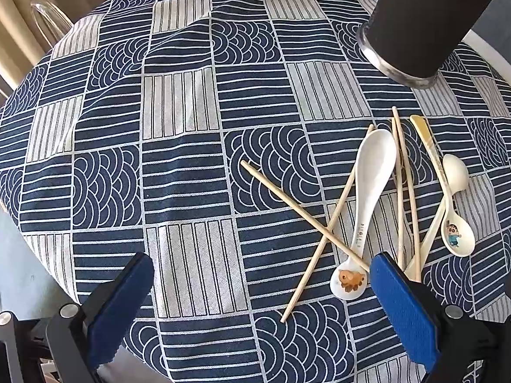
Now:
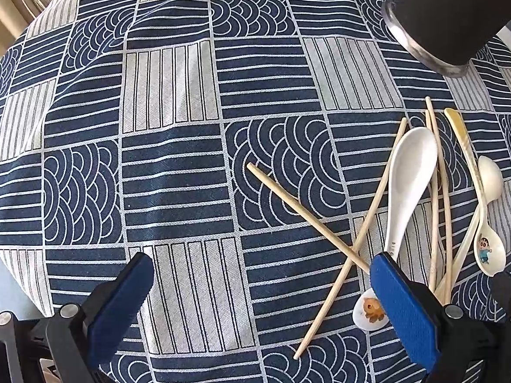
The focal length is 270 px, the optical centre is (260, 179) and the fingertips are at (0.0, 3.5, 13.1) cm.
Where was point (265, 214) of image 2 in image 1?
[255, 201]
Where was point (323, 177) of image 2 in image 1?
[302, 173]
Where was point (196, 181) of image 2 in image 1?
[201, 176]
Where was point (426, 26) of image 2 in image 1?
[393, 46]
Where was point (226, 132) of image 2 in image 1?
[225, 139]
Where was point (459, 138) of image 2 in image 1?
[423, 140]
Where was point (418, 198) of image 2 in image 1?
[382, 189]
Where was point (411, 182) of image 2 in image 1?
[375, 176]
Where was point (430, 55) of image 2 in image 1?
[398, 71]
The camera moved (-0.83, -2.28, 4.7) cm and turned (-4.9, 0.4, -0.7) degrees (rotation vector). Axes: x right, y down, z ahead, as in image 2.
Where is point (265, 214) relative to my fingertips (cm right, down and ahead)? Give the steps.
Same point in image 1: (255, 201)
Lens distortion: small
Without the rotation = (255, 201) rotated by (4.9, -0.4, 0.7) degrees = (253, 178)
Disparity in y = 178 - 214 = -36 px
Pixels from centre = 178 - 179 = -1 px
Depth = (focal length * move down - pixels from centre * move ahead) / disparity = (270 * (-2.28) - (-1) * 4.7) / (-36) = (-615.6 - (-4.7)) / (-36) = -610.9 / (-36) = 17.0 cm
Right of the camera = (x - centre x) * depth / focal length = (265 - 260) * 17.0 / 270 = 0.3 cm
Down from the camera = (y - centre y) * depth / focal length = (214 - 179) * 17.0 / 270 = 2.2 cm
Offset = (right, down, depth) - fingertips = (0.3, 2.2, 17.0) - (0.0, 3.5, 13.1) = (0.3, -1.3, 3.9) cm
If I closed now, would that point be between the fingertips? no
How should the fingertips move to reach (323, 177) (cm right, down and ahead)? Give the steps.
Same point in image 1: (302, 173)
Lens distortion: small
Without the rotation = (302, 173) rotated by (4.9, -0.4, 0.7) degrees = (301, 150)
Disparity in y = 150 - 177 = -27 px
Pixels from centre = 150 - 179 = -29 px
Depth = (focal length * move down - pixels from centre * move ahead) / disparity = (270 * (-2.28) - (-29) * 4.7) / (-27) = (-615.6 - (-136.3)) / (-27) = -479.3 / (-27) = 17.8 cm
Right of the camera: about 4.3 cm
Down from the camera: about -0.1 cm
Offset = (right, down, depth) - fingertips = (4.3, -0.1, 17.8) - (0.0, 3.5, 13.1) = (4.3, -3.6, 4.7) cm
If I closed now, would that point be between the fingertips? no
